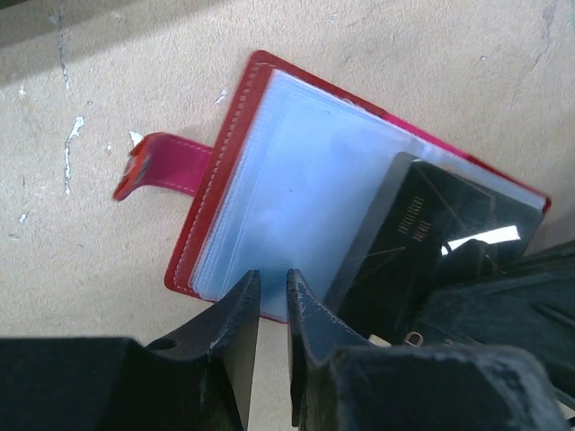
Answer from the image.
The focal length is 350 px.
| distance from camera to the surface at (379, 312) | 6.0 inches |
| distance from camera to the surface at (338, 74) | 5.7 inches |
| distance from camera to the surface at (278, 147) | 5.5 inches |
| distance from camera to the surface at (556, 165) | 6.9 inches |
